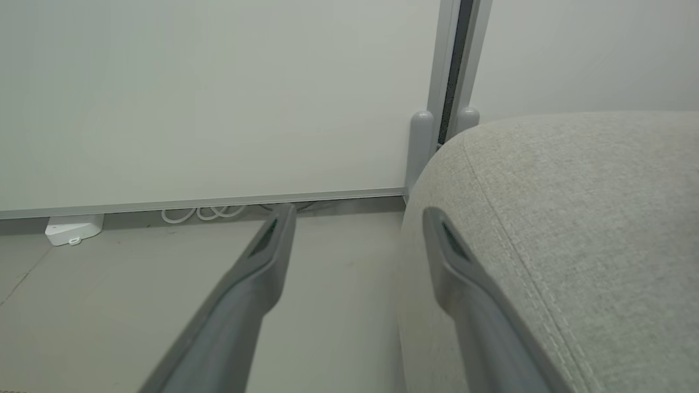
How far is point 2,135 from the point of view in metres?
0.520

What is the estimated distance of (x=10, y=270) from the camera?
59.8 centimetres

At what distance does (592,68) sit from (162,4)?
26.24 inches

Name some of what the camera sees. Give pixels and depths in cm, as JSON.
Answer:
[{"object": "small white box", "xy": [73, 229], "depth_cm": 64.4}, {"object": "pale partition panel", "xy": [206, 82], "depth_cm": 49.4}, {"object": "seat", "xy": [601, 227], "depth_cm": 16.2}]

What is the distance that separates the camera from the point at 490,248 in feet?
0.623

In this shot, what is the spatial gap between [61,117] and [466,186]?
619 millimetres

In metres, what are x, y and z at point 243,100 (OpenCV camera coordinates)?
(-0.168, -0.152, 0.515)

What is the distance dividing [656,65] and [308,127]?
61.4cm

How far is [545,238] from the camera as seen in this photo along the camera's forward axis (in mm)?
171

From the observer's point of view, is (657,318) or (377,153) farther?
(377,153)

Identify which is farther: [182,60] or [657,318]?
[182,60]

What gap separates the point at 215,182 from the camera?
0.607 m

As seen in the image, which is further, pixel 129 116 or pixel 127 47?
pixel 129 116

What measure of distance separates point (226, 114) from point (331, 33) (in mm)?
210

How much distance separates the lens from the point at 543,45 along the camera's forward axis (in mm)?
493

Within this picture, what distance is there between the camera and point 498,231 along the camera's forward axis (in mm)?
192

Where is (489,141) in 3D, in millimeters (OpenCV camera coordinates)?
(116, -46, 264)

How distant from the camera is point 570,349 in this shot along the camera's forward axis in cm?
12.9
